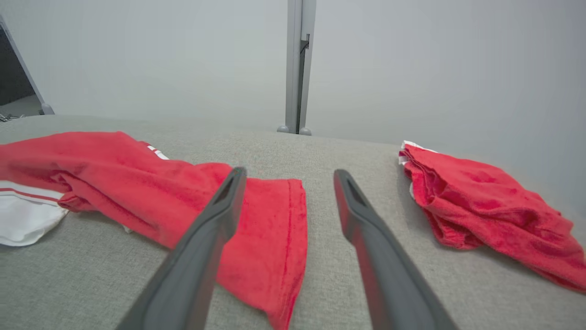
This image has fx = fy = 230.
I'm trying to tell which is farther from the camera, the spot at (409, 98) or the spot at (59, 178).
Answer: The spot at (409, 98).
